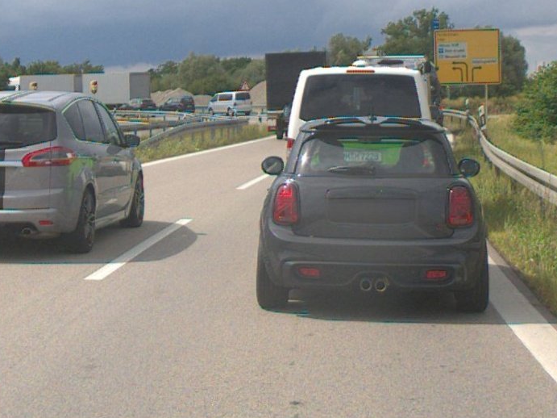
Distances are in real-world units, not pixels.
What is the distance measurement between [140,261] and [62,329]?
3.92 metres

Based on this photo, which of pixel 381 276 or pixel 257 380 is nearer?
pixel 257 380

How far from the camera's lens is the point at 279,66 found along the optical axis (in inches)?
1960

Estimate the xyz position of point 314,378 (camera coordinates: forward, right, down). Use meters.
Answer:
(7.51, 0.20, 0.91)

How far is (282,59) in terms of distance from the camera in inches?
1961

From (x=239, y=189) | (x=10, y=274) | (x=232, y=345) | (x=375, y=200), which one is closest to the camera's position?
(x=232, y=345)

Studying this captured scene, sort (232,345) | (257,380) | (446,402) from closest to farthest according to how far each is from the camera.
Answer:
(446,402) < (257,380) < (232,345)

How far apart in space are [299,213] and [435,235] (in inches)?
38.7

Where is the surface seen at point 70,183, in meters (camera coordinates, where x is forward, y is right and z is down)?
(12.68, -2.04, -0.23)

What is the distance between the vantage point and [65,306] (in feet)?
32.4

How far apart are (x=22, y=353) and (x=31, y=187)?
4.35 metres

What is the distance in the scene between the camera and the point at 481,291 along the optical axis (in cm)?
959

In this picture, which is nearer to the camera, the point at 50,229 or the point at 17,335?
the point at 17,335

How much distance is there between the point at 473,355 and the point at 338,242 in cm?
156

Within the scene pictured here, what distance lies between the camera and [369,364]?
7.79 metres

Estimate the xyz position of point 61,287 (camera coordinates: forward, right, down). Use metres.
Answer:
(10.90, -1.82, 0.63)

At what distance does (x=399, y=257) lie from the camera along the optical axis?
369 inches

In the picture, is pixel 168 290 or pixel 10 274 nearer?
pixel 168 290

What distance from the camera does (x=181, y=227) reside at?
53.3ft

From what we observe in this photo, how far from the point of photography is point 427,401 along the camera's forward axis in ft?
22.9

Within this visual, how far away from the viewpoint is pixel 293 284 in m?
9.48

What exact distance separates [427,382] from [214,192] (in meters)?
15.1

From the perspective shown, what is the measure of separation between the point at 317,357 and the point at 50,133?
518cm
